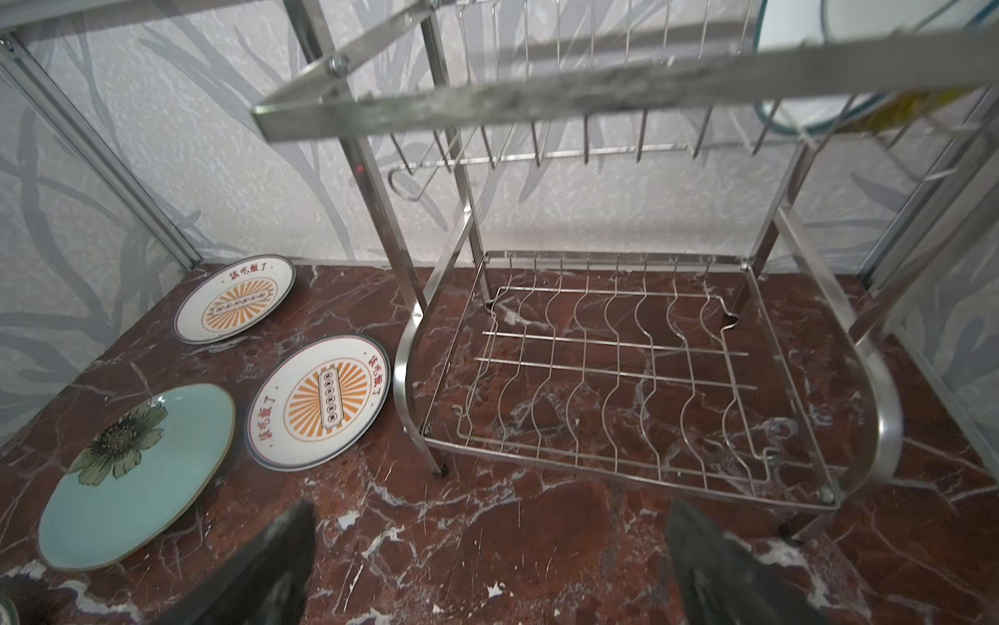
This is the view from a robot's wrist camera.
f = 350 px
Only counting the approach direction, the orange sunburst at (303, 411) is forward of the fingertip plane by 28 centimetres.
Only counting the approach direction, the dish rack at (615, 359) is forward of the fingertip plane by 30 centimetres.
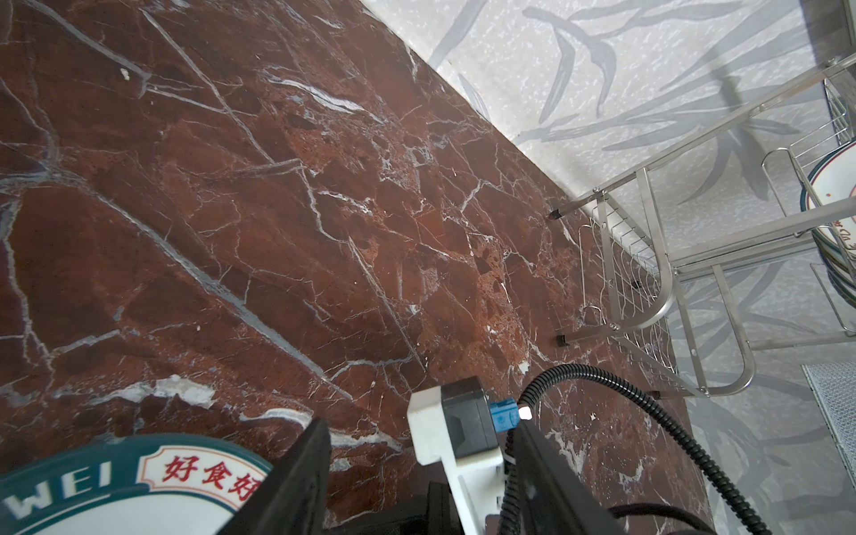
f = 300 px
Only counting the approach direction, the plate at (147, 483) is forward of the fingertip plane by 3 centimetres.
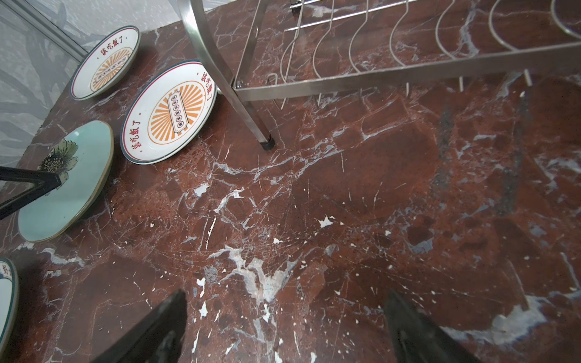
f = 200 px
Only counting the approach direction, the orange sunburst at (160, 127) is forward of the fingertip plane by 26 centimetres.
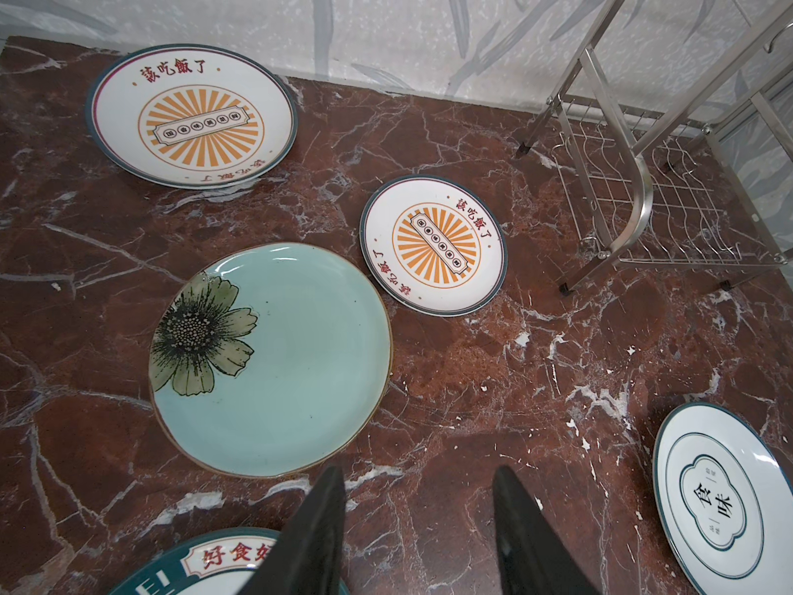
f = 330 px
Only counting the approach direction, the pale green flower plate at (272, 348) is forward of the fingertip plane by 19 centimetres.
